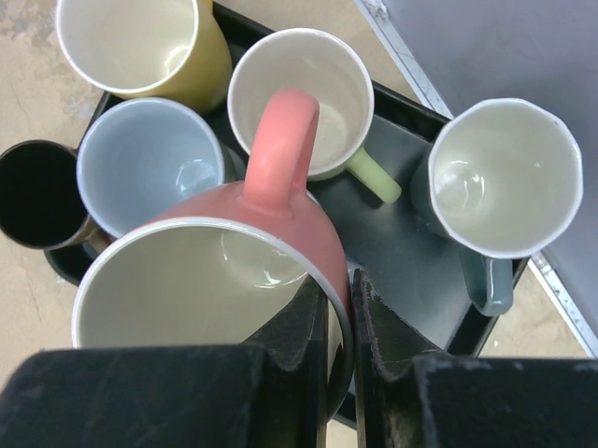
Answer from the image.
deeper object, point 360,79 vs point 460,283: point 460,283
deeper object, point 263,165 vs point 377,244: point 377,244
deeper object, point 29,128 vs point 132,54: point 29,128
